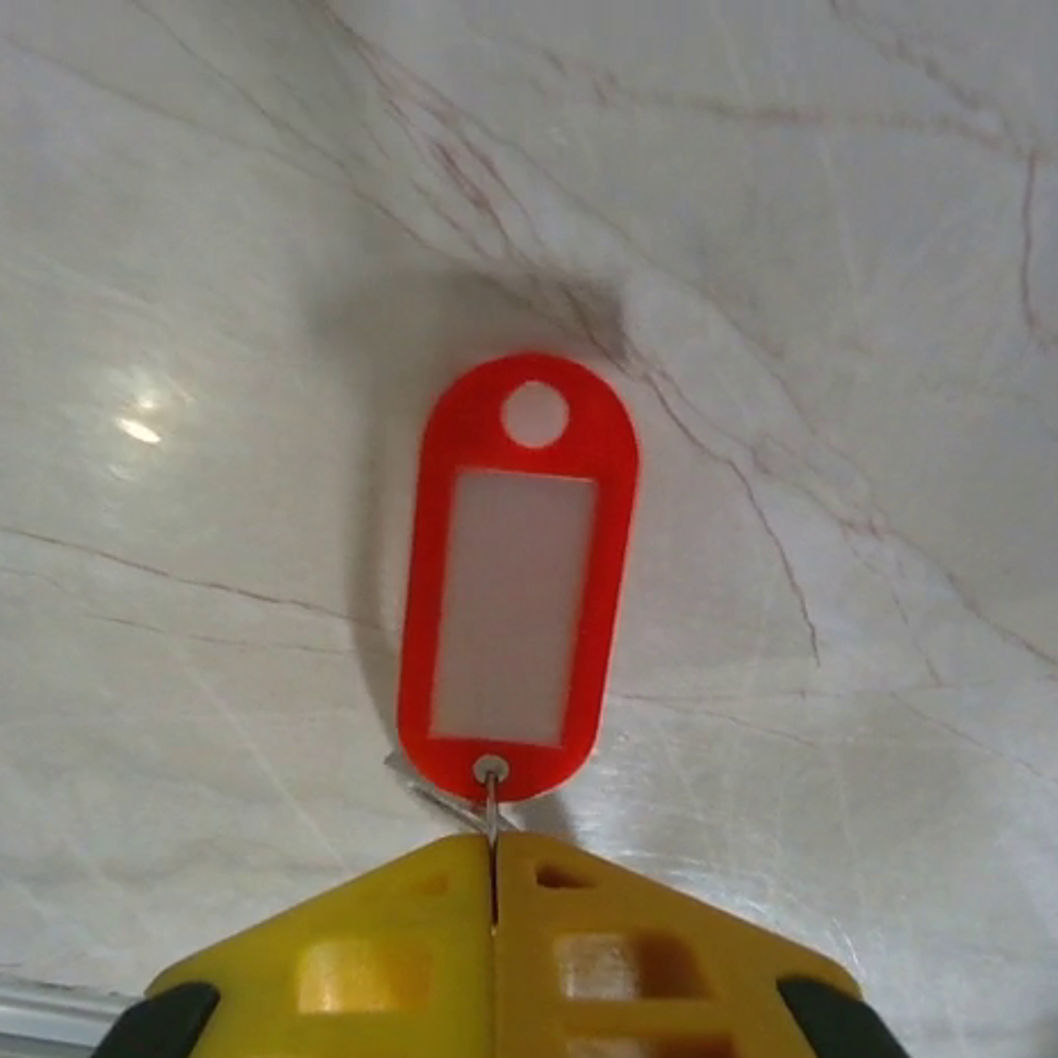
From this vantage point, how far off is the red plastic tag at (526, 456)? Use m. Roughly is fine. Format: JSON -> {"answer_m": 0.09}
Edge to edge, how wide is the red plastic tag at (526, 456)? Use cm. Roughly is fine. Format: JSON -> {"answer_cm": 2}
